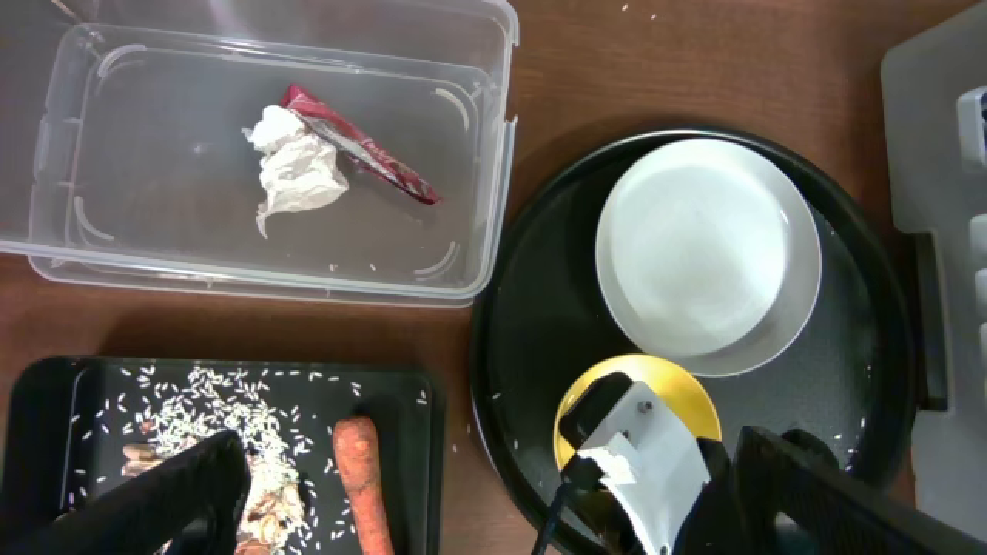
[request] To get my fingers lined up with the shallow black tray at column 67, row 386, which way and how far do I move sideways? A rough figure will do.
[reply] 0.29 meters left
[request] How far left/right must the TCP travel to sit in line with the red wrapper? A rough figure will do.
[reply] 0.12 meters left
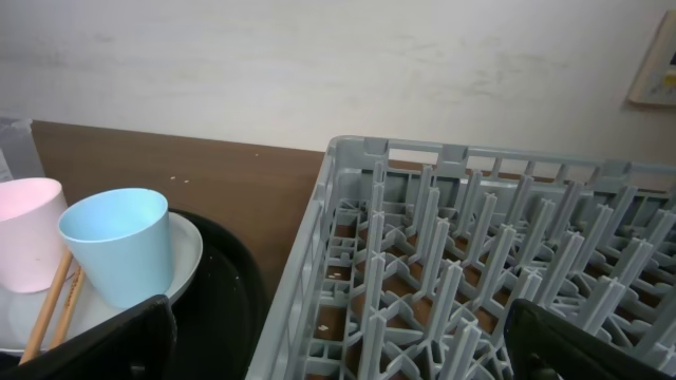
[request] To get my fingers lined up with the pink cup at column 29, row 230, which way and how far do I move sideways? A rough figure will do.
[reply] 0.25 meters left
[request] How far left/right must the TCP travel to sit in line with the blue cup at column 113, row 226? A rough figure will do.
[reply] 0.20 meters left
